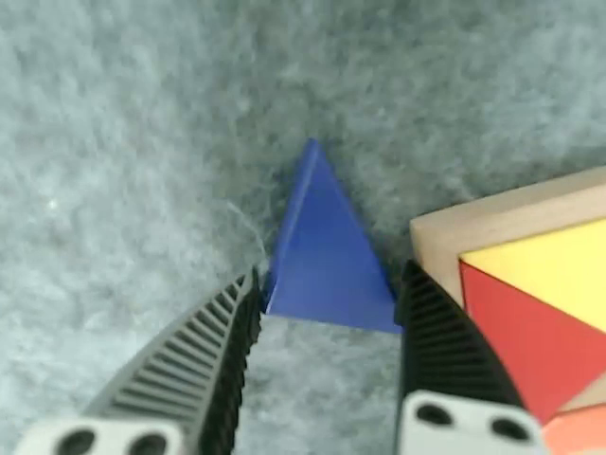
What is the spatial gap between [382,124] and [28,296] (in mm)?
112

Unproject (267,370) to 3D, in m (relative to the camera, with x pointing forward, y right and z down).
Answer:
(0.144, -0.012, 0.046)

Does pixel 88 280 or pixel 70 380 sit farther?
pixel 70 380

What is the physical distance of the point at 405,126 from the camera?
10.3 cm

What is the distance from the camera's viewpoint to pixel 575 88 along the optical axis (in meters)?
0.098

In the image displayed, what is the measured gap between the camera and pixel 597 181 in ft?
0.341

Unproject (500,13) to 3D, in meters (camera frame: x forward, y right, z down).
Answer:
(0.090, 0.042, -0.046)

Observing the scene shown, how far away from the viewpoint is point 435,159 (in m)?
0.107

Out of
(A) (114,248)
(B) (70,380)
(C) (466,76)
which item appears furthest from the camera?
(B) (70,380)

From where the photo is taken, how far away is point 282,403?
0.154 meters

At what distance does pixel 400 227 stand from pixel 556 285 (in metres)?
0.045

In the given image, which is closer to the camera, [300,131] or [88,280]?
[300,131]

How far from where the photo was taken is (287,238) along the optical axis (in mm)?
109

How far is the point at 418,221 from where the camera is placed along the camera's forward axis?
11.4cm

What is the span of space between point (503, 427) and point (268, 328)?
0.075 metres

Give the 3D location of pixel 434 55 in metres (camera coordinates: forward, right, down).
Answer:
(0.095, 0.029, -0.039)

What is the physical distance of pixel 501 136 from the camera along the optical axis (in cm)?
10.4

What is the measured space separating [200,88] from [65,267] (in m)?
0.066

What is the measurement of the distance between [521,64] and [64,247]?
12.4cm

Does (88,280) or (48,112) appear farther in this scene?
(88,280)

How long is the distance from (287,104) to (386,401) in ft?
0.362

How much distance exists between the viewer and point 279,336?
13.6 cm

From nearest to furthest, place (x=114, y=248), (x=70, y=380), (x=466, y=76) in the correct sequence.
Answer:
1. (x=466, y=76)
2. (x=114, y=248)
3. (x=70, y=380)
